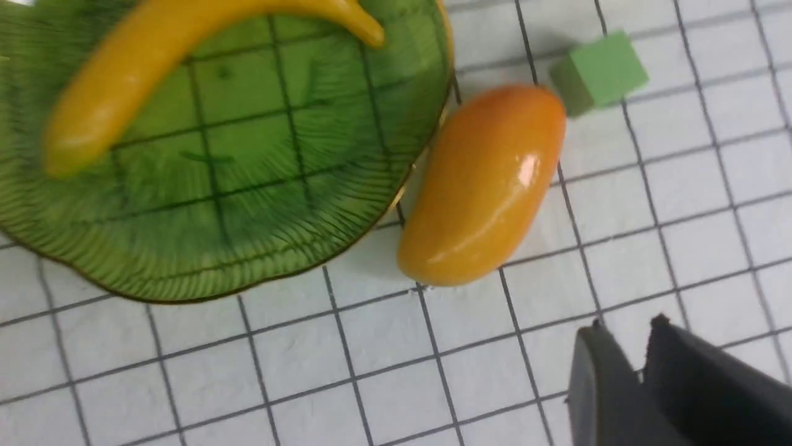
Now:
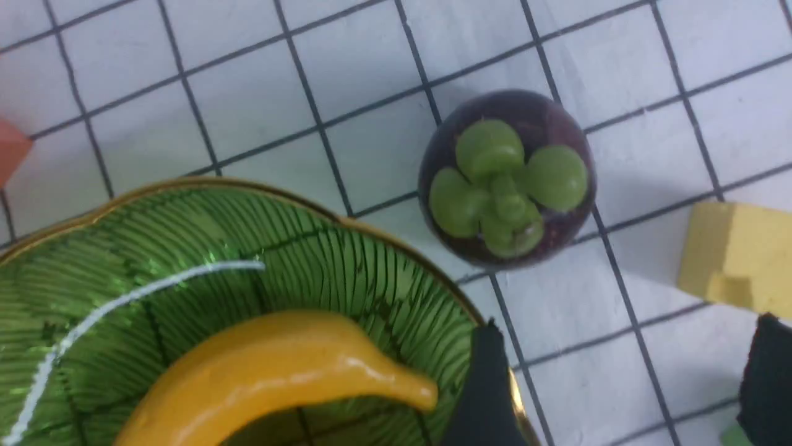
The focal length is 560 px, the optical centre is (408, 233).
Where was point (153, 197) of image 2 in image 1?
out of view
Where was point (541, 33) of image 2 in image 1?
out of view
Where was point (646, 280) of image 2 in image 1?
out of view
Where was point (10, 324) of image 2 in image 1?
out of view
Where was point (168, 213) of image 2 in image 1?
out of view
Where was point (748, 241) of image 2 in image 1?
out of view
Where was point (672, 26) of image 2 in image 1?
out of view
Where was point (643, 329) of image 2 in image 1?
out of view
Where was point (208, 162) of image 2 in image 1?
out of view
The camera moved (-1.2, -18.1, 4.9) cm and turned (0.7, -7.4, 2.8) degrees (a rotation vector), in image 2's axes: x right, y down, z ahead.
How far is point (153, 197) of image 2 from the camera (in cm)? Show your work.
Match in image 1: out of view, so can't triangulate
Depth ≈ 22.4 cm
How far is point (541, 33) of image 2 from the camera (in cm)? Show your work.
Match in image 1: out of view, so can't triangulate
Depth ≈ 24.3 cm
